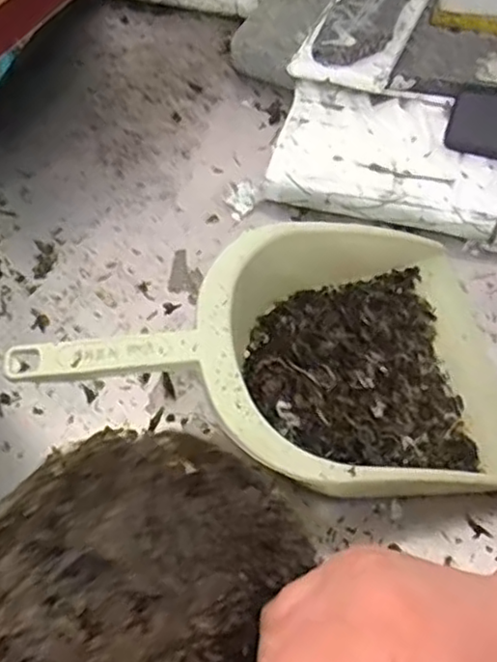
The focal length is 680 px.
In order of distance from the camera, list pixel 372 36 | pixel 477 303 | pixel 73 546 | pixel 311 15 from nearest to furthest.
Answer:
pixel 73 546 < pixel 477 303 < pixel 372 36 < pixel 311 15

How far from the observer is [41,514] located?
27.2cm

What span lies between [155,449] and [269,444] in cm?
12.0

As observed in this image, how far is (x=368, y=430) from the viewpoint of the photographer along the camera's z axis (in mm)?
508

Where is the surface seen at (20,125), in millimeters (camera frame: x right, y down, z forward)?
(-247, -222, 727)

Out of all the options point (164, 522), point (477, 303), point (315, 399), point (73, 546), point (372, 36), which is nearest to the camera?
point (73, 546)

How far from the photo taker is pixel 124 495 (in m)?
0.299

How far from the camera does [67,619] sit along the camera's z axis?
26.3 cm

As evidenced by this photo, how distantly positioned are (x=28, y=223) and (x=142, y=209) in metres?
0.110

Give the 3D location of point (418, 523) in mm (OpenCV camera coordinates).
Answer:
(119, 134, 491)

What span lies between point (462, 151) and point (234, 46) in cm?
28.3

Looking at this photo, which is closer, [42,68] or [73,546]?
[73,546]

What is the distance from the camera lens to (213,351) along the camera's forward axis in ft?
1.502

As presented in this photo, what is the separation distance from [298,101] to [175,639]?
0.551 m

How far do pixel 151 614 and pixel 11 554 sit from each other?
2.46 inches

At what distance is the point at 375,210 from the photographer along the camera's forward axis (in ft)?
2.061

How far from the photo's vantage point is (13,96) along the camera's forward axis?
75.6 centimetres

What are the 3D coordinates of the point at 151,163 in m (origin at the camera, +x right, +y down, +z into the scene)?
(-0.100, -0.173, 0.695)

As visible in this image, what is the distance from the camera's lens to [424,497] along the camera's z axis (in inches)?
19.43

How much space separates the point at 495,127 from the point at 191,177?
0.303 meters

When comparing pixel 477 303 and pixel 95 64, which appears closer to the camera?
pixel 477 303

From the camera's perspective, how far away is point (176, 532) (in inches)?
12.07

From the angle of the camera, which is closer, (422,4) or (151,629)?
(151,629)
